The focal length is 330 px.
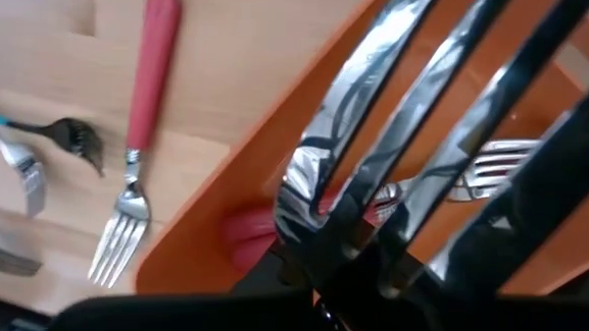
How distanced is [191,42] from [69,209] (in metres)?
0.164

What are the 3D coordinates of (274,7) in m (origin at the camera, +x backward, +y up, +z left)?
(-0.184, 0.088, 0.011)

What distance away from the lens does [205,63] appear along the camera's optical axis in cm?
20.1

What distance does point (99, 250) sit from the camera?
0.847 feet

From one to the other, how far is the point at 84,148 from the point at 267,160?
139 millimetres

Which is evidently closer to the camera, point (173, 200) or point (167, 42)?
point (167, 42)

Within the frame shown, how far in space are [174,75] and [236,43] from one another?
0.046m

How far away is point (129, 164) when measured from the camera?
0.223m

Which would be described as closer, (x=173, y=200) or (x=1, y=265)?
(x=173, y=200)

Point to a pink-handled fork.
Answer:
[384, 140]

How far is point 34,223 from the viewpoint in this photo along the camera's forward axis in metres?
0.266

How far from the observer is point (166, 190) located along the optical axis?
232 mm

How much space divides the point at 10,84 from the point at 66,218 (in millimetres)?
103

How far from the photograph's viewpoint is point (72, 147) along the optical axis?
0.231m

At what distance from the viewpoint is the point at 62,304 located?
0.941 feet

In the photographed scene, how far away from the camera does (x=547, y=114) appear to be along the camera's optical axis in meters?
0.164

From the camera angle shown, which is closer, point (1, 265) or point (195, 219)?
point (195, 219)

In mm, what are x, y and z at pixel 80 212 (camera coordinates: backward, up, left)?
(-253, -36, 163)
